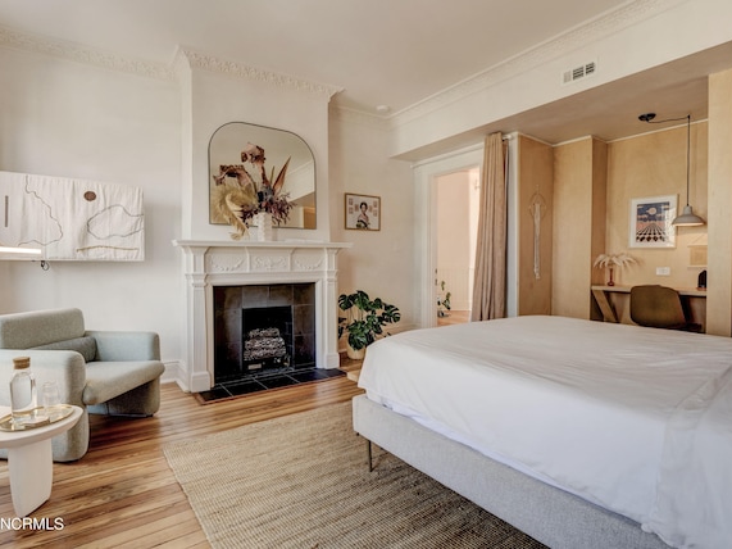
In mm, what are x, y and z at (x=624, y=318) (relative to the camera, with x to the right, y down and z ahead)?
(2938, 502, 4687)

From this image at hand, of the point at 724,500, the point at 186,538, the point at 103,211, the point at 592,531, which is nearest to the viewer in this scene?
the point at 724,500

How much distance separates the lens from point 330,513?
1.91 m

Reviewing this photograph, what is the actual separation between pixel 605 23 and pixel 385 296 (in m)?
3.57

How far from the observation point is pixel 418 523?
6.05ft

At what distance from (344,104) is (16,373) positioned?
411cm

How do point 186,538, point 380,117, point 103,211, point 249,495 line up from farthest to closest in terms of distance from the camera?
1. point 380,117
2. point 103,211
3. point 249,495
4. point 186,538

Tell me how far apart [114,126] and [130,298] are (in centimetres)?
158

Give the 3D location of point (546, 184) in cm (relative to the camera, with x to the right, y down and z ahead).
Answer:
(210, -105, 478)

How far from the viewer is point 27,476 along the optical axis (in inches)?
73.3

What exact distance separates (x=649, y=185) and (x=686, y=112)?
83cm

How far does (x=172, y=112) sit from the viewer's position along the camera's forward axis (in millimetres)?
3958

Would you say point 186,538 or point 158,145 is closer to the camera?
point 186,538

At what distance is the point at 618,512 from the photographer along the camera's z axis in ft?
4.08

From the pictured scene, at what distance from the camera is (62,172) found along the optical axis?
137 inches

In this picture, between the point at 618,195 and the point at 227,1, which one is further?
the point at 618,195

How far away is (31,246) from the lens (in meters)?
3.15

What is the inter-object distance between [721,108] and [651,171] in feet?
5.04

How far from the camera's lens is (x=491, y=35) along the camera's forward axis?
3.36m

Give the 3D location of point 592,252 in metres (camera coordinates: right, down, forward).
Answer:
(2.52, -0.25, 4.59)

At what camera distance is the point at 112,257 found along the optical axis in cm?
349

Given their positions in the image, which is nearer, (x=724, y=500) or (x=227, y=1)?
(x=724, y=500)

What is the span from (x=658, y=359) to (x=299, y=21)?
3.24 meters
